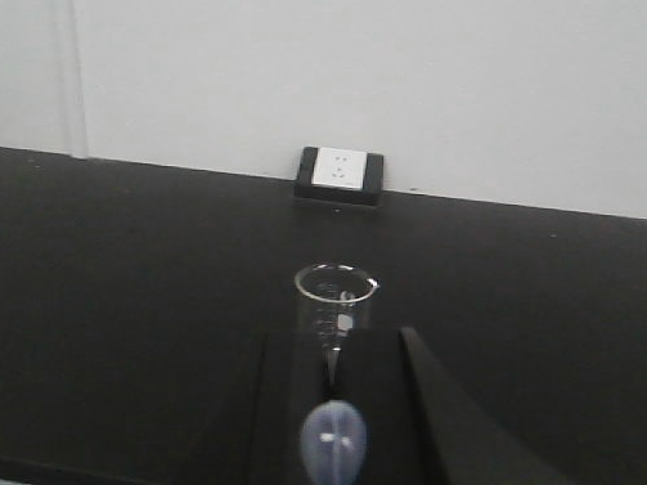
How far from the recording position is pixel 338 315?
57.2 cm

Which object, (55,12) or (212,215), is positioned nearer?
(212,215)

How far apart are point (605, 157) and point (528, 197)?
0.455 ft

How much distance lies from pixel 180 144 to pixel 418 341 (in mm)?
1101

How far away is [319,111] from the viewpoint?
3.591ft

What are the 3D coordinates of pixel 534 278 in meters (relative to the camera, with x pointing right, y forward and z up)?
(0.282, 0.853, -0.048)

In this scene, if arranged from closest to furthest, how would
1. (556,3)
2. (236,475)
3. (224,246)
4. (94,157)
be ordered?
(236,475)
(224,246)
(556,3)
(94,157)

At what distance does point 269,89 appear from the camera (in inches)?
42.98

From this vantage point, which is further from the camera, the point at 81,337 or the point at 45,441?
the point at 81,337

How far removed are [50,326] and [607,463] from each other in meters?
0.542

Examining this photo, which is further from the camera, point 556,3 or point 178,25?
point 178,25

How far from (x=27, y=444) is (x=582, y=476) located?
441mm

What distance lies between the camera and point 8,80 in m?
1.161

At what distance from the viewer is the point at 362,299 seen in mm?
572

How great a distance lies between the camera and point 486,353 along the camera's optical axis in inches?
27.02

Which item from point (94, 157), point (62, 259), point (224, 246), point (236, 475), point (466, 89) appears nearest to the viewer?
point (236, 475)

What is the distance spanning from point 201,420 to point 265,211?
1.639ft

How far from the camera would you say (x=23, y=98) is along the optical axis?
1171mm

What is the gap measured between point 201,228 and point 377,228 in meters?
0.266

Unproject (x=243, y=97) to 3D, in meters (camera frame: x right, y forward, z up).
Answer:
(-0.140, 1.104, 0.256)

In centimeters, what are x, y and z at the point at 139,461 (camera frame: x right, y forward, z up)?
(-14.2, 50.6, -16.8)

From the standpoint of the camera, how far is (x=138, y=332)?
26.41 inches

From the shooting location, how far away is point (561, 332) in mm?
733
